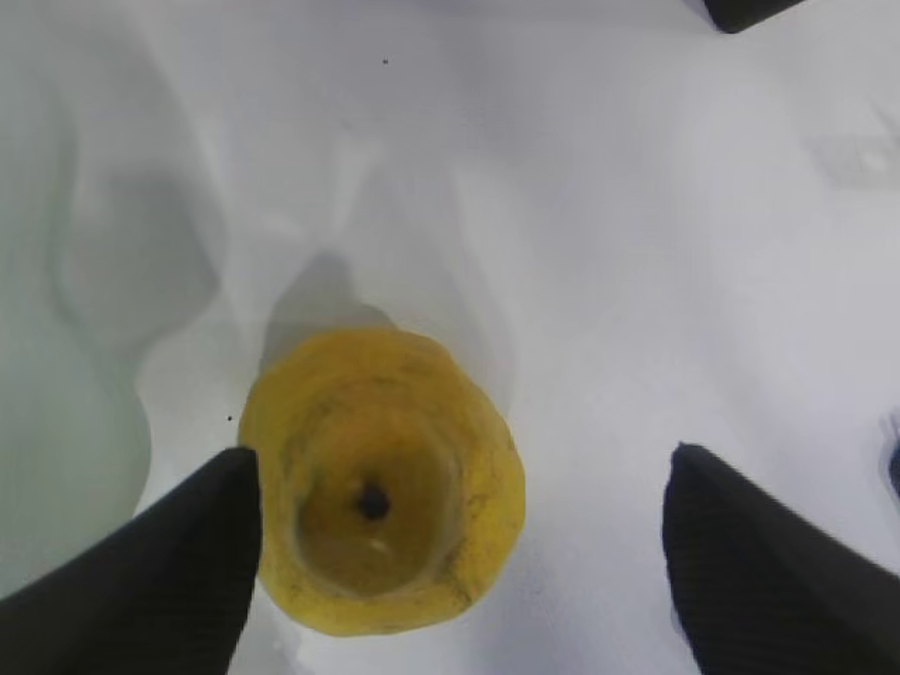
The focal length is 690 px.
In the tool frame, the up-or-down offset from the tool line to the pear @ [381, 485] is 0.004 m up.
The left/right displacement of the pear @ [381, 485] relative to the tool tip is 0.014 m to the left.
